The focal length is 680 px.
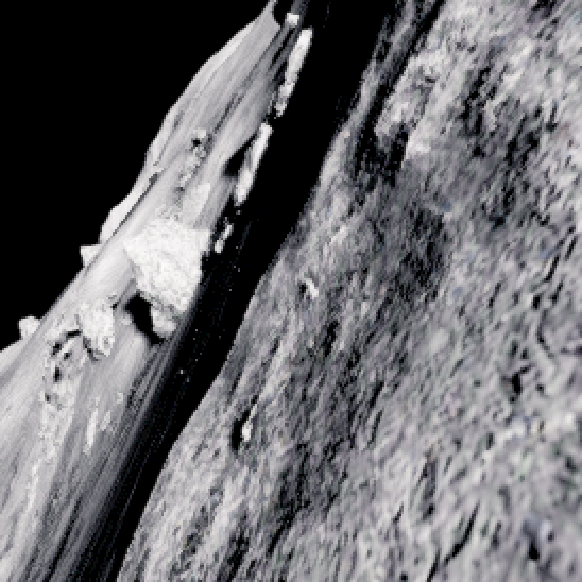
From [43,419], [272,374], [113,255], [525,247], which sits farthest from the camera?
[113,255]

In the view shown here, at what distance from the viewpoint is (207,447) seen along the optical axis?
354cm

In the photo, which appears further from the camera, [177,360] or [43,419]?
[43,419]

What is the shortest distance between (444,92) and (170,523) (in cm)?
237

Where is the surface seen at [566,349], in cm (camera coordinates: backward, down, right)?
(-169, 11, 58)

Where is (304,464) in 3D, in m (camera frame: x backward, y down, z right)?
(-2.60, 0.59, 0.02)

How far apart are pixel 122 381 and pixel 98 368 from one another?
11.2 ft

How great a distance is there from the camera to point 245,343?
3833mm

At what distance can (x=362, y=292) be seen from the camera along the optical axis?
279cm

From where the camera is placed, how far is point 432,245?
244cm

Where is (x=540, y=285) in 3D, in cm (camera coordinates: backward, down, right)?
(-184, -3, 58)

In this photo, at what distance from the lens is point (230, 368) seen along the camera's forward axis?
3894mm

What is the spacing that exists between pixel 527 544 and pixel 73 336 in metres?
38.1

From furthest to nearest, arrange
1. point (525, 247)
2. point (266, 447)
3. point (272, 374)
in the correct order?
point (272, 374)
point (266, 447)
point (525, 247)

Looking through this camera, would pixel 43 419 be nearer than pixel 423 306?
No

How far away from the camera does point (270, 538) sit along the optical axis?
257 centimetres

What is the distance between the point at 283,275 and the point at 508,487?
6.80 ft

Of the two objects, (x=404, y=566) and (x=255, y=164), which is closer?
(x=404, y=566)

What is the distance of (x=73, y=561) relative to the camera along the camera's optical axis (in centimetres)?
1899

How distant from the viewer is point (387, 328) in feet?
8.14

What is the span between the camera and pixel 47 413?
32141 mm

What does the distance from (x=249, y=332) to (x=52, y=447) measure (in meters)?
28.7

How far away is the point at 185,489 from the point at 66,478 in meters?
25.7
